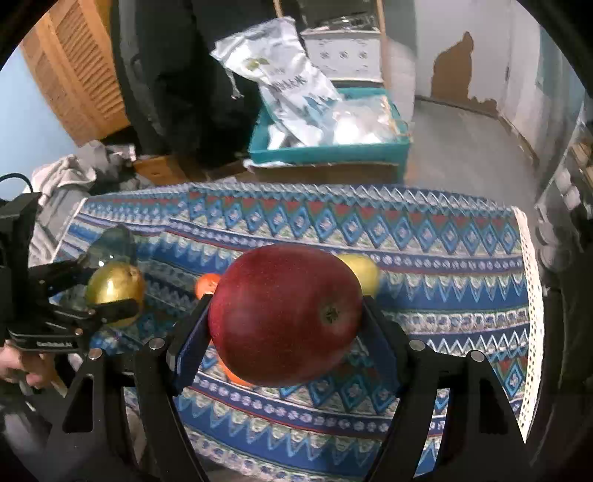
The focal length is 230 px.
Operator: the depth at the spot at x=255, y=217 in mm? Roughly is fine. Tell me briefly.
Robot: I'd estimate 346 millimeters.
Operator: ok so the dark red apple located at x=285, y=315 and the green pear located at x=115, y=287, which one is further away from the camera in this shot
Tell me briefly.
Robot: The green pear sits farther back.
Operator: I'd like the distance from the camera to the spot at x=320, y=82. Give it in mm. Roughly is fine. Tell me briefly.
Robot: 493 millimeters from the camera.
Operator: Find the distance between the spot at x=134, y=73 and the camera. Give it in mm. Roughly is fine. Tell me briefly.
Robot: Maybe 407 millimeters.
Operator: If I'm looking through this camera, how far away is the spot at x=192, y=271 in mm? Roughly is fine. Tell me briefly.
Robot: Estimated at 317 millimeters.
